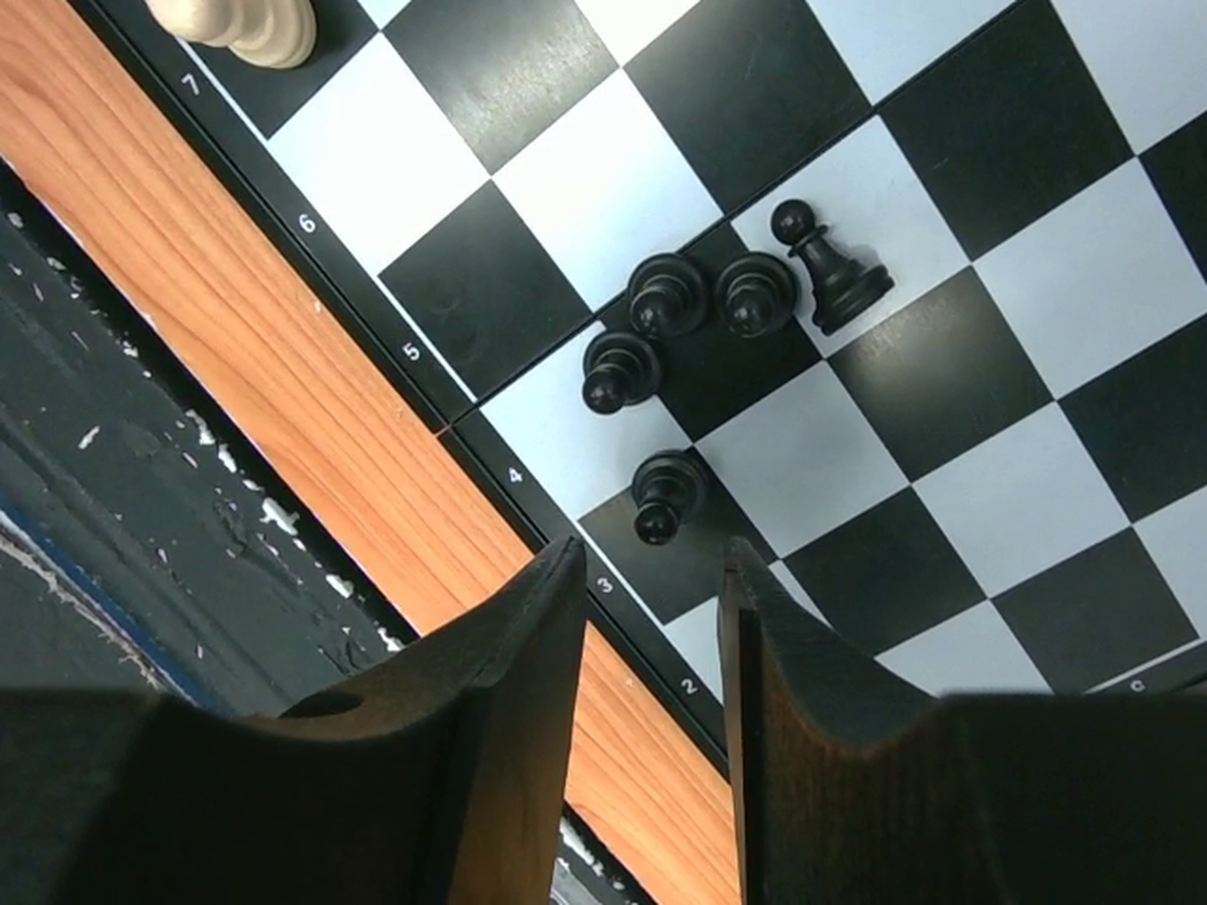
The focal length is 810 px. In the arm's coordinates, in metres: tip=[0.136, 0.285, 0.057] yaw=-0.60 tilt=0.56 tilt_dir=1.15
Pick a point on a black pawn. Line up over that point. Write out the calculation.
Black pawn: at (847, 283)
Going straight down, the gripper lands at: (653, 546)
Offset right in the image ≈ 0.034 m
Offset up in the image ≈ 0.048 m
Image right, in the arm's axes = (cos(yaw), sin(yaw)) = (cos(-0.60), sin(-0.60)) = (0.825, -0.565)
Image up, in the arm's axes = (-sin(yaw), cos(yaw)) = (0.565, 0.825)
Move = offset right × image right + offset up × image up = 0.034 × (0.825, -0.565) + 0.048 × (0.565, 0.825) = (0.055, 0.020) m
Goal = tip + move = (0.136, 0.285) + (0.055, 0.020) = (0.191, 0.305) m
Length of the move = √(0.055² + 0.020²) = 0.059 m
Lined up before moving (within 0.02 m)? 0.059 ≥ 0.02, so no
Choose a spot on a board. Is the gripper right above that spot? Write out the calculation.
Board: at (1115, 466)
Going straight down, the gripper lands at: (653, 546)
Offset right in the image ≈ 0.088 m
Offset up in the image ≈ 0.013 m
Image right, in the arm's axes = (cos(yaw), sin(yaw)) = (cos(-0.60), sin(-0.60)) = (0.825, -0.565)
Image up, in the arm's axes = (-sin(yaw), cos(yaw)) = (0.565, 0.825)
Move = offset right × image right + offset up × image up = 0.088 × (0.825, -0.565) + 0.013 × (0.565, 0.825) = (0.080, -0.039) m
Goal = tip + move = (0.136, 0.285) + (0.080, -0.039) = (0.216, 0.246) m
Length of the move = √(0.080² + (-0.039)²) = 0.089 m
Lined up (within 0.02 m)? 0.089 ≥ 0.02, so no
